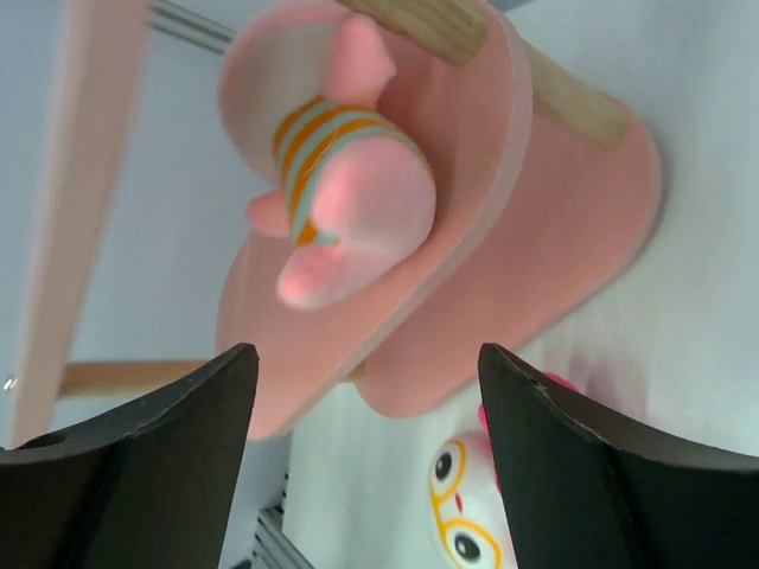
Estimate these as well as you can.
Horizontal alignment with the white-faced toy seen at [470, 536] requires moving which way, left or right? right
Compute the depth of the white-faced toy seen at [470, 536] in camera coordinates. 34.5 centimetres
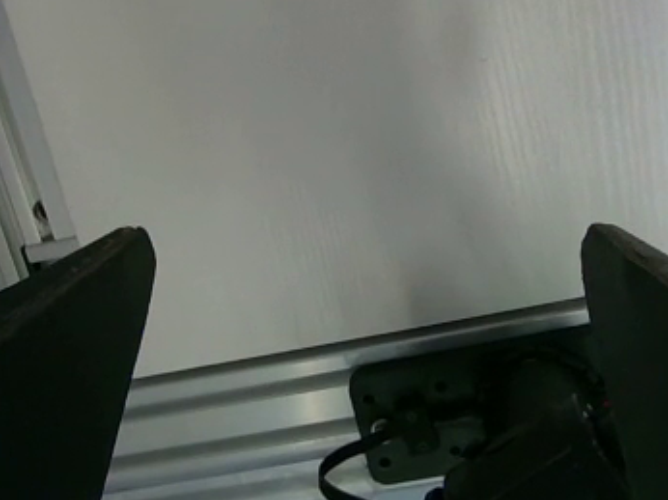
Horizontal alignment with the metal rail seen at [273, 371] requires moving which way, left or right? left
Compute the depth of the metal rail seen at [273, 371] in camera coordinates. 42.0 centimetres
